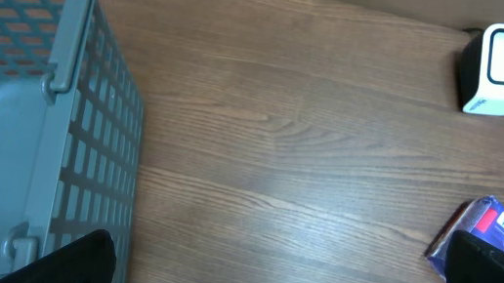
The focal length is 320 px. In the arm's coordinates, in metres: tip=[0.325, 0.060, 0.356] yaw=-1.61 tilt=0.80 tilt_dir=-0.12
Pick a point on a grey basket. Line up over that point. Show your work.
Grey basket: at (53, 105)
Spot straight below the gripper: (250, 247)
Error right in the picture: about -0.139 m
Error up in the picture: about 0.088 m
Picture right, in the arm's axes = (cos(yaw), sin(yaw)) = (cos(-1.61), sin(-1.61)) = (-0.039, -0.999)
Picture up, in the arm's axes = (-sin(yaw), cos(yaw)) = (0.999, -0.039)
Move = error right * picture right + error up * picture up = -0.139 * (-0.039, -0.999) + 0.088 * (0.999, -0.039) = (0.093, 0.135) m
New position = tip + move = (0.325, 0.060) + (0.093, 0.135) = (0.418, 0.195) m
Distance to move = sqrt(0.093^2 + 0.135^2) = 0.164 m
Lined up to begin with (within 0.02 m)? 0.164 >= 0.02, so no
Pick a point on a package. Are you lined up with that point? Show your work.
Package: at (484, 219)
Spot straight below the gripper: (250, 247)
Error right in the picture: about 0.311 m
Error up in the picture: about 0.038 m
Picture right, in the arm's axes = (cos(yaw), sin(yaw)) = (cos(-1.61), sin(-1.61)) = (-0.039, -0.999)
Picture up, in the arm's axes = (-sin(yaw), cos(yaw)) = (0.999, -0.039)
Move = error right * picture right + error up * picture up = 0.311 * (-0.039, -0.999) + 0.038 * (0.999, -0.039) = (0.026, -0.312) m
New position = tip + move = (0.325, 0.060) + (0.026, -0.312) = (0.351, -0.252) m
Distance to move = sqrt(0.026^2 + (-0.312)^2) = 0.313 m
Lined up (within 0.02 m)? 0.313 >= 0.02, so no
